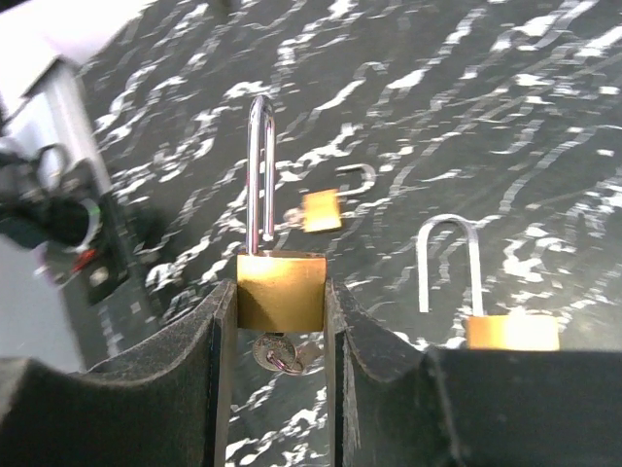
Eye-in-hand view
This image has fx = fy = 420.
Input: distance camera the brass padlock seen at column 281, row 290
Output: 140 mm
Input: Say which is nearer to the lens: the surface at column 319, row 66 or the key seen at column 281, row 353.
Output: the key seen at column 281, row 353
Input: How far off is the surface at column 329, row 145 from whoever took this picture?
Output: 408 mm
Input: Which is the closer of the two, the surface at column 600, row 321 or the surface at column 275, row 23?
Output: the surface at column 600, row 321
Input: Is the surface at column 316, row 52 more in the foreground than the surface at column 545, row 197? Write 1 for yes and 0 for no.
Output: 0
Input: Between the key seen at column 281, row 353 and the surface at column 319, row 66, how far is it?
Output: 355 mm
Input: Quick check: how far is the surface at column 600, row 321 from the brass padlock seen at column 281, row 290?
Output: 254 mm
